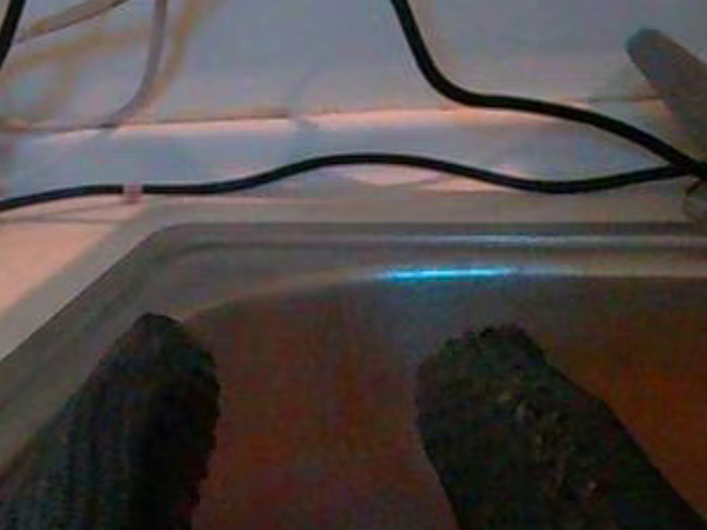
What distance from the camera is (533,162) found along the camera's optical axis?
1.340 feet

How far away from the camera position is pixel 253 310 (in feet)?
1.13

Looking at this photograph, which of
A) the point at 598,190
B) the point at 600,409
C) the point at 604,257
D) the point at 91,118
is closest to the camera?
the point at 600,409

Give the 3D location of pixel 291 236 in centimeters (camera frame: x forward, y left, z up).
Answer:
(38.4, 2.9, 1.2)

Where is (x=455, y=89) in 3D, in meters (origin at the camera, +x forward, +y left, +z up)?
(0.348, -0.040, 0.070)

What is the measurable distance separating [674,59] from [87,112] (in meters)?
0.30

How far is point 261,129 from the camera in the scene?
0.44 metres

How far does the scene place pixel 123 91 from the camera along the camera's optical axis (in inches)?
17.83

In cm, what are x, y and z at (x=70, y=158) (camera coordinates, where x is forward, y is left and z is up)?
(46.6, 16.0, 6.0)

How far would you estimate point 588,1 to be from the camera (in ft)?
1.27

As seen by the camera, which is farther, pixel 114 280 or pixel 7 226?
pixel 7 226

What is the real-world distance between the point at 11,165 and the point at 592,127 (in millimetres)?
314

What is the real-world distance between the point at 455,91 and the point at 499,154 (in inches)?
2.88

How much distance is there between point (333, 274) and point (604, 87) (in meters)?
0.16

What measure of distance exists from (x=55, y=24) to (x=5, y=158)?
0.09 m

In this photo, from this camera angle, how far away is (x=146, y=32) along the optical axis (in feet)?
1.41

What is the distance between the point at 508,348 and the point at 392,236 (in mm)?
277

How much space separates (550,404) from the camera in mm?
82

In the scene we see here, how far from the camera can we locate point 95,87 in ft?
1.49

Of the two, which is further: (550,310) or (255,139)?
(255,139)

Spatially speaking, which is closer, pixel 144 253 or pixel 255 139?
pixel 144 253

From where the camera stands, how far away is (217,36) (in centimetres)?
42.8

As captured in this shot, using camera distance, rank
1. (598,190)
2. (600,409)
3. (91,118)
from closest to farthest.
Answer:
(600,409)
(598,190)
(91,118)
